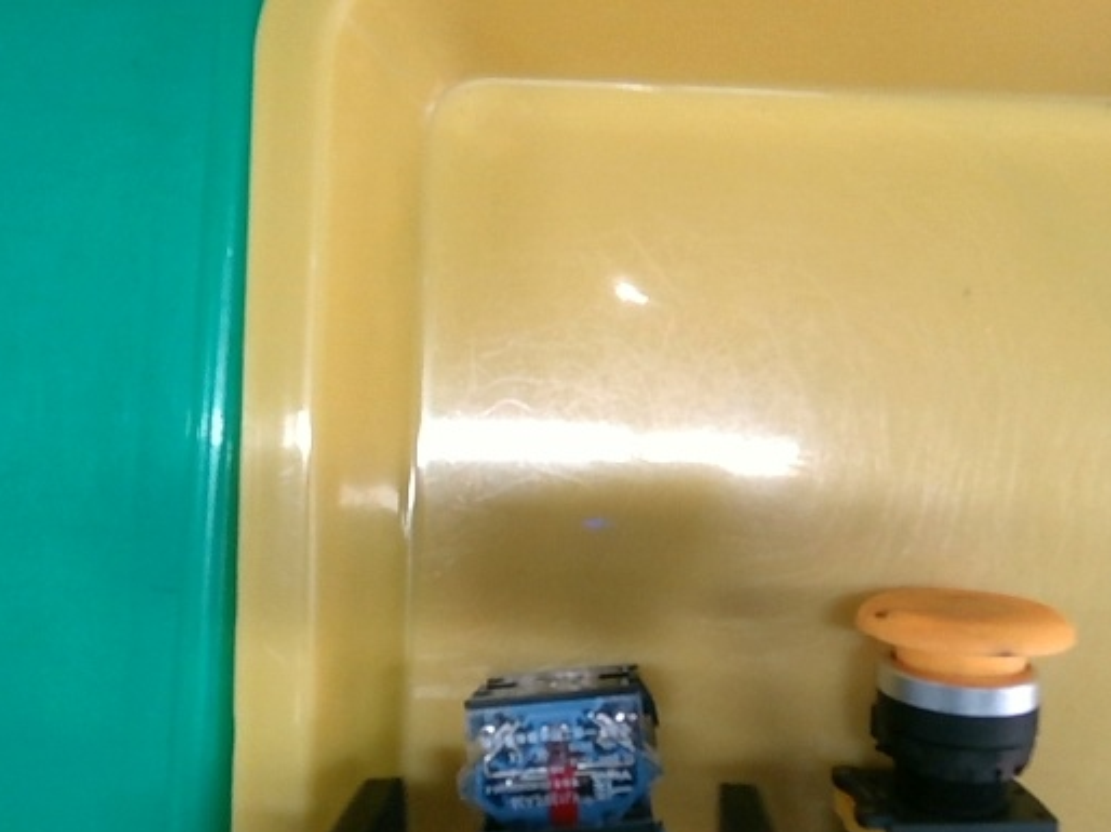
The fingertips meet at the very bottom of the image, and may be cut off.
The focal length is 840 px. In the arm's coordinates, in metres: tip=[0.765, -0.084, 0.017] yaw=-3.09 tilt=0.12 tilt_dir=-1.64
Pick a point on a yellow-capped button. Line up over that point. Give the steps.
Yellow-capped button: pixel (556, 830)
Spot straight below the gripper: (566, 826)
Error right in the picture ≈ -0.001 m
Error up in the picture ≈ 0.005 m
Picture right, in the arm's axes = (cos(yaw), sin(yaw)) = (cos(-3.09), sin(-3.09)) = (-0.999, -0.052)
Picture up, in the arm's axes = (-sin(yaw), cos(yaw)) = (0.052, -0.999)
Move = error right * picture right + error up * picture up = -0.001 * (-0.999, -0.052) + 0.005 * (0.052, -0.999) = (0.001, -0.005) m
Target = tip + move = (0.765, -0.084) + (0.001, -0.005) = (0.766, -0.089) m
Distance to move = sqrt(0.001^2 + (-0.005)^2) = 0.005 m
Lined up already (within 0.02 m)? 0.005 < 0.02, so yes
